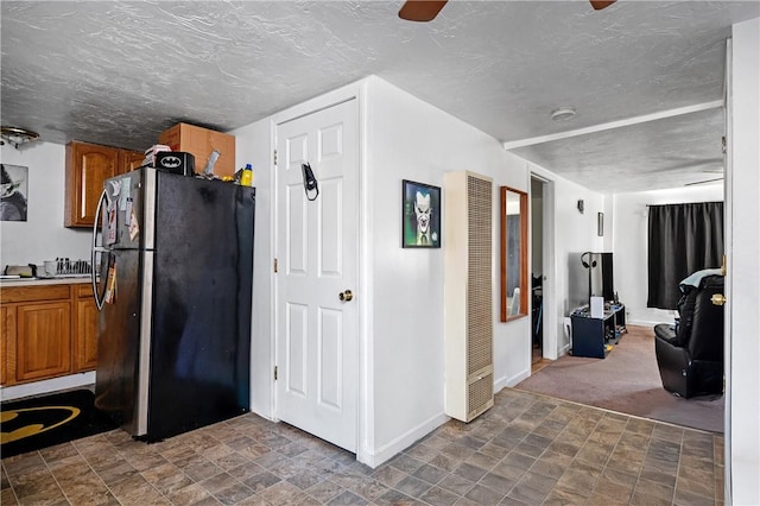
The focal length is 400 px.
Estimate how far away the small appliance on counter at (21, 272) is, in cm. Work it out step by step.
Opposite edges: (0, 275), (37, 274)
Actual span ≈ 32.4 cm
Span in pixels = √((37 - 0)² + (275 - 274)²) = 37 px
Depth = focal length × actual span / span in pixels = 400 × 32.4 / 37 = 350.3 cm
